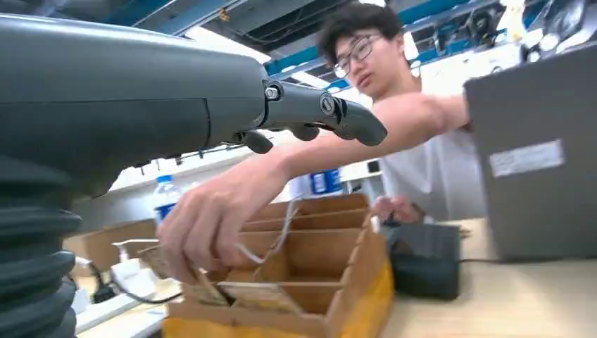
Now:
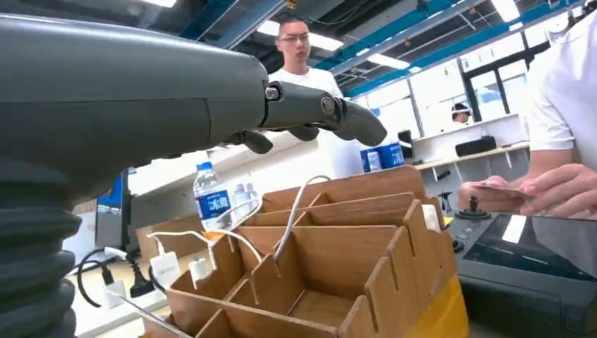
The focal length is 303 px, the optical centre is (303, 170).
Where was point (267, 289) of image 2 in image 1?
[271, 274]
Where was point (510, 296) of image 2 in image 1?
[415, 270]
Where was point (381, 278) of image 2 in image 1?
[357, 257]
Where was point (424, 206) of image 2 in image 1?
[372, 218]
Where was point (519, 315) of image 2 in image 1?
[420, 281]
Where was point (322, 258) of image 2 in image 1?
[307, 252]
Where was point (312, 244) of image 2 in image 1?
[300, 243]
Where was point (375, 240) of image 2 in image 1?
[346, 238]
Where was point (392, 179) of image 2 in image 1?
[351, 200]
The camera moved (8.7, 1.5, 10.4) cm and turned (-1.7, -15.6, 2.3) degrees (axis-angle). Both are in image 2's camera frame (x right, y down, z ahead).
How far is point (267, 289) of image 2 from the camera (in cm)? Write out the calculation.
In image 1: (271, 274)
Lens distortion: small
With the camera's turn undone = (271, 274) rotated by (1.7, 15.6, -2.3) degrees = (358, 265)
Shift in x = 358 - 267 = 91 px
Pixels from centre = 358 - 303 = 55 px
Depth = (focal length * move right - pixels from centre * move ahead) / shift = (303 * 8.7 - 55 * 10.4) / 91 = (2636.1 - 572) / 91 = 2064.1 / 91 = 22.7 cm
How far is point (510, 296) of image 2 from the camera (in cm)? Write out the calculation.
In image 1: (415, 270)
Lens distortion: small
With the camera's turn undone = (415, 270) rotated by (1.7, 15.6, -2.3) degrees = (525, 268)
Shift in y = 268 - 296 = -28 px
Pixels from centre = 268 - 170 = 98 px
Depth = (focal length * move down - pixels from centre * move ahead) / shift = (303 * 1.5 - 98 * 10.4) / (-28) = (454.5 - 1019.2) / (-28) = -564.7 / (-28) = 20.2 cm
